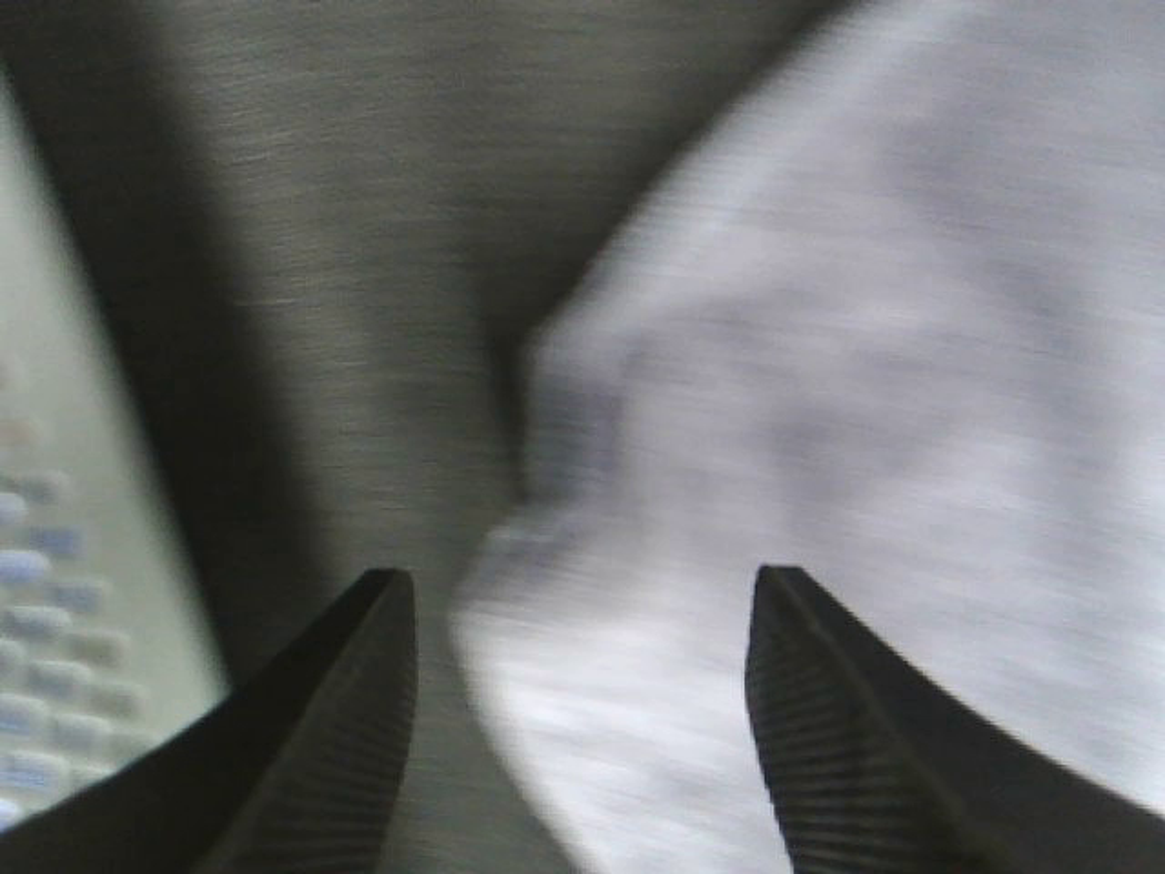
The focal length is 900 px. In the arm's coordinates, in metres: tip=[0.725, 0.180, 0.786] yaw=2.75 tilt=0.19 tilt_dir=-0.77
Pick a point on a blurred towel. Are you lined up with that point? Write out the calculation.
Blurred towel: at (872, 365)
Where the gripper would land: (626, 477)
Error right in the picture ≈ 0.044 m
Error up in the picture ≈ 0.025 m
Picture right, in the arm's axes = (cos(yaw), sin(yaw)) = (cos(2.75), sin(2.75)) = (-0.924, 0.382)
Picture up, in the arm's axes = (-sin(yaw), cos(yaw)) = (-0.382, -0.924)
Move = error right * picture right + error up * picture up = 0.044 * (-0.924, 0.382) + 0.025 * (-0.382, -0.924) = (-0.050, -0.006) m
Target = tip + move = (0.725, 0.180) + (-0.050, -0.006) = (0.675, 0.174) m
Length of the move = sqrt((-0.050)^2 + (-0.006)^2) = 0.050 m
Lined up (within 0.02 m)? 0.050 >= 0.02, so no
